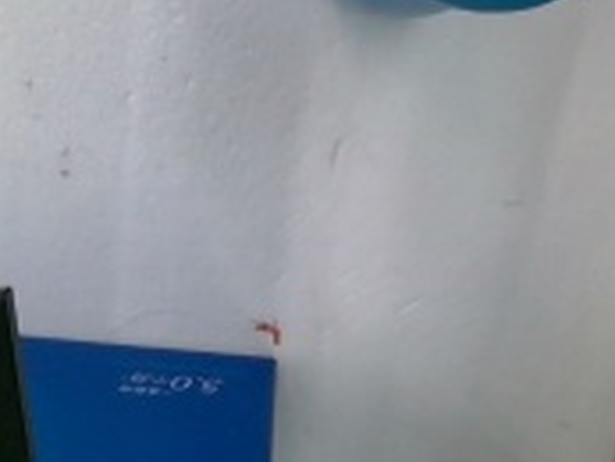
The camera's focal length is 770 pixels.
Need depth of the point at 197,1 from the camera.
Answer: 10.3 in
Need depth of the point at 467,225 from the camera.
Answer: 11.1 in
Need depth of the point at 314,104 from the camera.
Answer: 10.6 in
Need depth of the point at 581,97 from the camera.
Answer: 10.7 in
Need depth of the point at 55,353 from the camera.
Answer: 10.8 in
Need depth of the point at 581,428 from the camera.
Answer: 11.9 in
